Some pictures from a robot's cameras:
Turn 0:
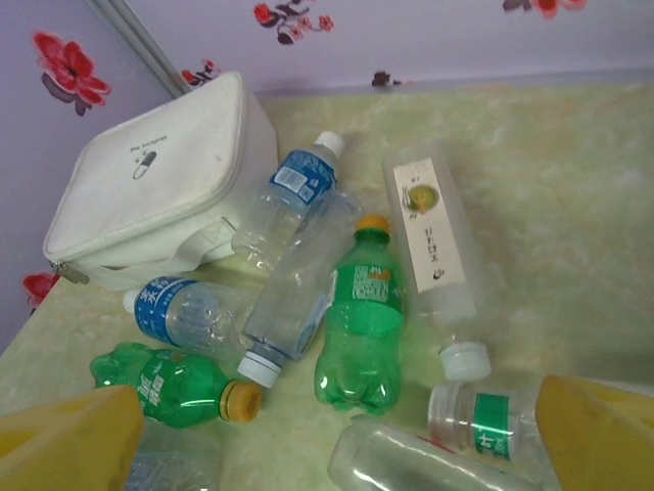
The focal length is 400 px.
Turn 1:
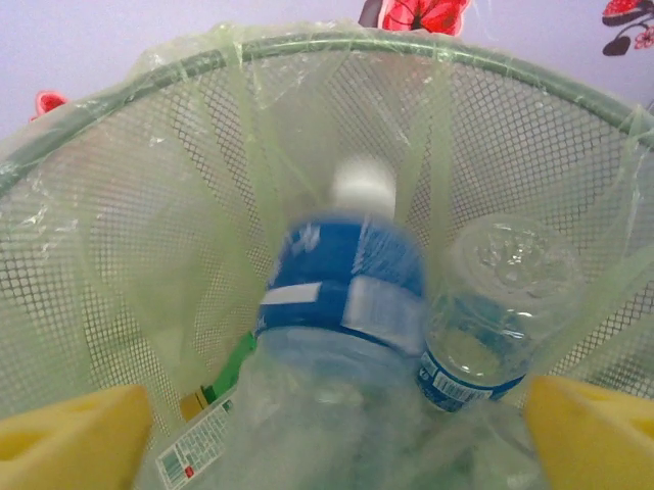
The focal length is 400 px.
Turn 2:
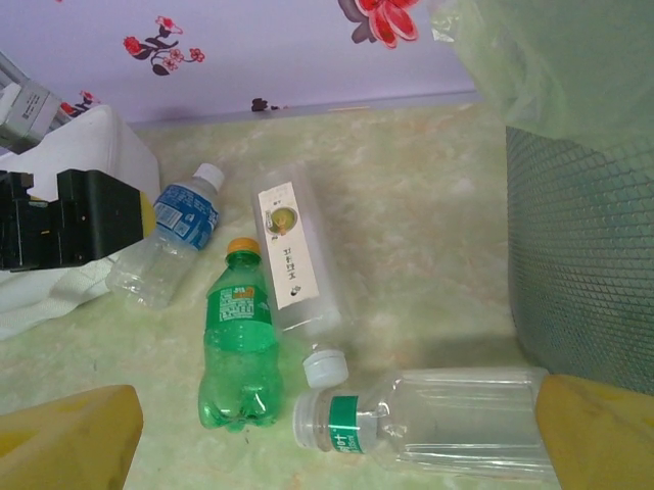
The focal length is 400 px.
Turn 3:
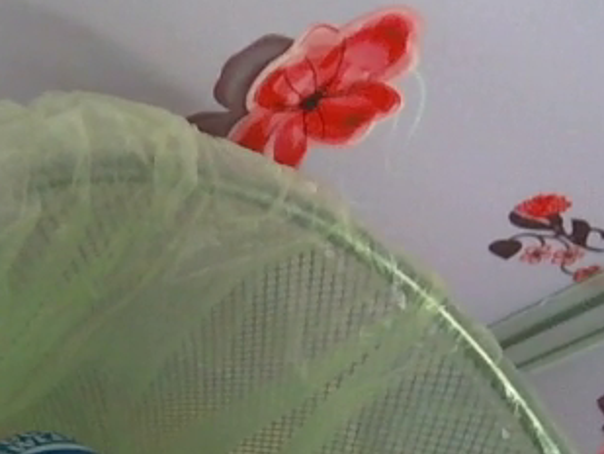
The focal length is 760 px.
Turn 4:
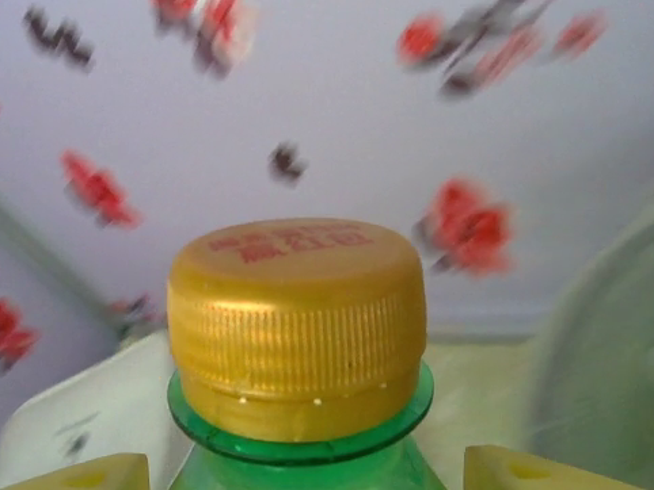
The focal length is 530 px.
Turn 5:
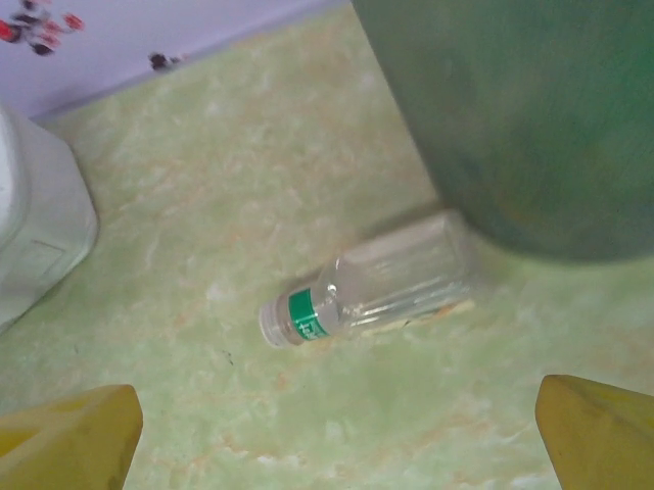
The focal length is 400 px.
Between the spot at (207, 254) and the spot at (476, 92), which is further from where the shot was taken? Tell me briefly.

the spot at (207, 254)

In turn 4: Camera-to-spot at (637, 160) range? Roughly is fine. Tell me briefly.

39 centimetres, roughly.

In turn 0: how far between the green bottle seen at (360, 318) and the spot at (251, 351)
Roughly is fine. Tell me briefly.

Somewhere around 10 centimetres.

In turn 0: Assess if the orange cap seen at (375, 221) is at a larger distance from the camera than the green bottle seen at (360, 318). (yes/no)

yes

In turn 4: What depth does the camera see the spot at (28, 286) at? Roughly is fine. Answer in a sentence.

I'd estimate 75 centimetres.

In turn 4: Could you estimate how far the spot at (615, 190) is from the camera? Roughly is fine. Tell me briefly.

Approximately 41 centimetres.

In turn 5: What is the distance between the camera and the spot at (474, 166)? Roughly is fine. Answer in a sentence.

It's about 19 centimetres away.

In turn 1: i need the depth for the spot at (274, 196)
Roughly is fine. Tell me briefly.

Roughly 24 centimetres from the viewpoint.

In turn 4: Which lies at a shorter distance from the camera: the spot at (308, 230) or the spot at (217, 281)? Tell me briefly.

the spot at (217, 281)

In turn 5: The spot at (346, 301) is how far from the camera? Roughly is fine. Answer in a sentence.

The spot at (346, 301) sits about 26 centimetres away.

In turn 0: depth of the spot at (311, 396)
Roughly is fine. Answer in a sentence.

I'd estimate 32 centimetres.

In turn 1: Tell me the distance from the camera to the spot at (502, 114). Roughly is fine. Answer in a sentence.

It's about 19 centimetres away.

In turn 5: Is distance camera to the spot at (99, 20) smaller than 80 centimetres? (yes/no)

yes

